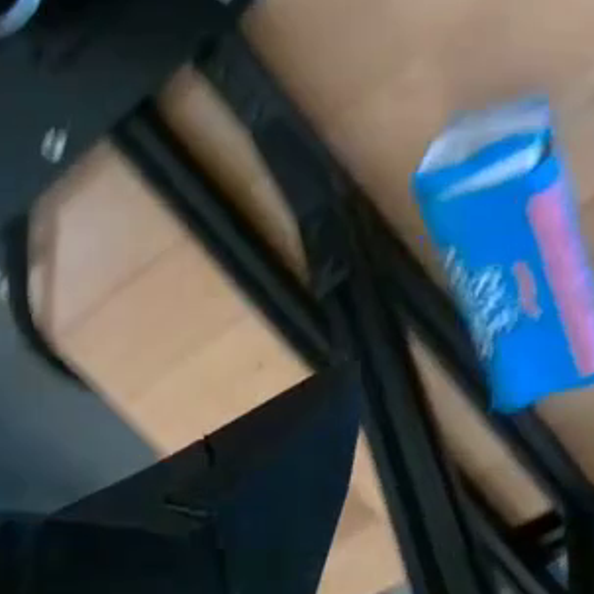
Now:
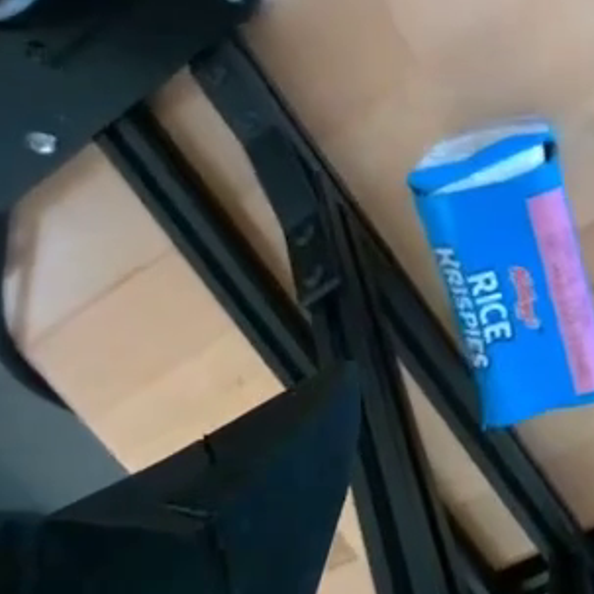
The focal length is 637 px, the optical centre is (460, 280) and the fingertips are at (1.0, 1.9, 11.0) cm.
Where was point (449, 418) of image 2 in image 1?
[465, 392]
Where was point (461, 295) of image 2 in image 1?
[467, 292]
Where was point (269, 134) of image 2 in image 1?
[274, 124]
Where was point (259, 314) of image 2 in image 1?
[274, 300]
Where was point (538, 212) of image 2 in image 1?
[536, 210]
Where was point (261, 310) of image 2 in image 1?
[276, 296]
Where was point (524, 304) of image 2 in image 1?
[526, 296]
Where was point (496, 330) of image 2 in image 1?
[500, 325]
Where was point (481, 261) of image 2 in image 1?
[484, 258]
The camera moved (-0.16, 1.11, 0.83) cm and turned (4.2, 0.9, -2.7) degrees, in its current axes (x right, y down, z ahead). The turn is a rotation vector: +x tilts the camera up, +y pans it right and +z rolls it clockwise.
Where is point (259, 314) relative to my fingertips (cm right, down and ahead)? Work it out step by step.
Same point in image 1: (274, 300)
Lens distortion: small
Without the rotation = (274, 300) rotated by (-4.2, -0.9, 2.7) degrees = (260, 338)
Parallax in y = 338 - 314 = 24 px
Pixels from centre = 338 - 280 = 58 px
Depth = (focal length × move down - pixels from centre × move ahead) / parallax = (637 × 1.11 - 58 × 0.83) / 24 = (707.07 - 48.14) / 24 = 658.93 / 24 = 27.5 cm
Right of the camera = (x - centre x) × depth / focal length = (259 - 460) × 27.5 / 637 = -8.7 cm
Down from the camera = (y - centre y) × depth / focal length = (314 - 280) × 27.5 / 637 = 1.5 cm
Offset = (right, down, depth) - fingertips = (-8.7, 1.5, 27.5) - (1.0, 1.9, 11.0) = (-9.7, -0.4, 16.5) cm
Would the fingertips close on that exact spot? no
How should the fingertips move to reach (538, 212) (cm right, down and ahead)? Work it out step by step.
Same point in image 1: (536, 210)
Lens distortion: small
Without the rotation = (536, 210) rotated by (-4.2, -0.9, 2.7) degrees = (528, 260)
Parallax in y = 260 - 212 = 48 px
Pixels from centre = 260 - 280 = -20 px
Depth = (focal length × move down - pixels from centre × move ahead) / parallax = (637 × 1.11 - (-20) × 0.83) / 48 = (707.07 - (-16.6)) / 48 = 723.67 / 48 = 15.1 cm
Right of the camera = (x - centre x) × depth / focal length = (538 - 460) × 15.1 / 637 = 1.8 cm
Down from the camera = (y - centre y) × depth / focal length = (212 - 280) × 15.1 / 637 = -1.6 cm
Offset = (right, down, depth) - fingertips = (1.8, -1.6, 15.1) - (1.0, 1.9, 11.0) = (0.8, -3.5, 4.1) cm
Would the fingertips close on that exact spot? no
